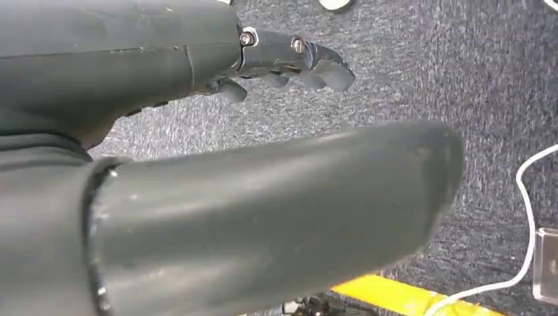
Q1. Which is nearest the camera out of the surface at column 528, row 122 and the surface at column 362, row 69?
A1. The surface at column 528, row 122

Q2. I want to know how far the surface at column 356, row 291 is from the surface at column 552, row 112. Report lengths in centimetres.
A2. 44.7cm

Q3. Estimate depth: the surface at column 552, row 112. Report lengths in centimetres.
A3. 44.0cm

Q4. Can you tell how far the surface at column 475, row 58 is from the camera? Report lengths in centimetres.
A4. 49.9cm

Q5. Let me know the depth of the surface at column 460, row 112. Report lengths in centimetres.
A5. 50.3cm

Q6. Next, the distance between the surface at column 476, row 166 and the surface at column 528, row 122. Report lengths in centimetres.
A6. 9.9cm

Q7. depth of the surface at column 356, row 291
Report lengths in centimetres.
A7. 56.0cm

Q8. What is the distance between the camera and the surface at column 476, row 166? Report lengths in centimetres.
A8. 48.3cm

